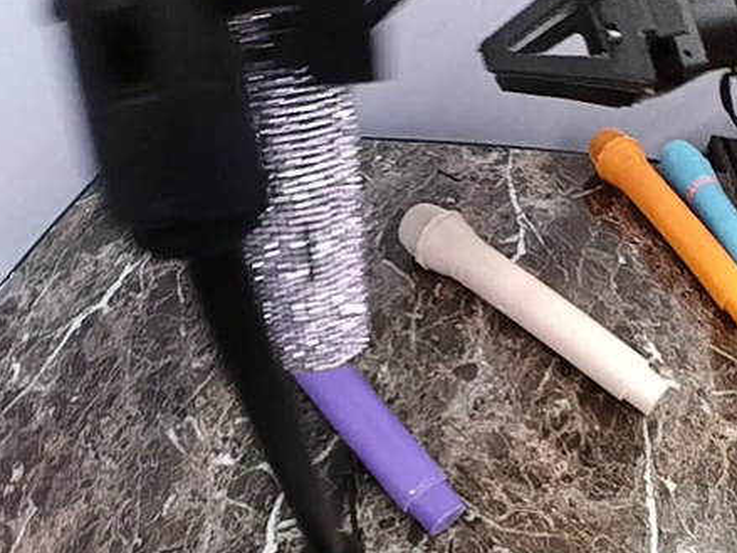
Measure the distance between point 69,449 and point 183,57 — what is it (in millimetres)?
382

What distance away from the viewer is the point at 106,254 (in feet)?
1.715

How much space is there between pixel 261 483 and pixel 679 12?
1.112ft

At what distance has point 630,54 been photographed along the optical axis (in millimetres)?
216

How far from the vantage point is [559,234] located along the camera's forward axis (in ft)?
1.546

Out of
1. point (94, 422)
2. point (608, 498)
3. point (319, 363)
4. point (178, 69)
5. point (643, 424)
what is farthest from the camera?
point (94, 422)

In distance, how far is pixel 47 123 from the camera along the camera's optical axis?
1.906ft

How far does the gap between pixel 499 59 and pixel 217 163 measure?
0.698 feet

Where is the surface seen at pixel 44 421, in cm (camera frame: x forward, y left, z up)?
(38.0, 24.6, -10.8)

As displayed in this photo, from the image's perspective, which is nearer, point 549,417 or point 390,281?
point 549,417

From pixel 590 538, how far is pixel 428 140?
50.6 centimetres

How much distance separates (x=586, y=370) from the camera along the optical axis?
351 mm

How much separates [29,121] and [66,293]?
0.223m

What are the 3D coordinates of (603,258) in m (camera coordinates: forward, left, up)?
(0.444, -0.192, 0.016)

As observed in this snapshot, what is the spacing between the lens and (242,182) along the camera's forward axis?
7.3cm

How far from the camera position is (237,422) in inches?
14.49

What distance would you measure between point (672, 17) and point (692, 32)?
11 millimetres

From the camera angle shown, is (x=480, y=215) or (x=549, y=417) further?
(x=480, y=215)

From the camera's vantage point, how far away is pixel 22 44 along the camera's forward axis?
1.713 feet

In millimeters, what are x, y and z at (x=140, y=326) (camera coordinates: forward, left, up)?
(444, 186, -41)

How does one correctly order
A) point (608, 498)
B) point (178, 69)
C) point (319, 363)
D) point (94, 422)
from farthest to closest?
point (94, 422) → point (608, 498) → point (319, 363) → point (178, 69)

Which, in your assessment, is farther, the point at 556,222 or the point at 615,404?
the point at 556,222

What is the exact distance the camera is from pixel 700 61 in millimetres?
210
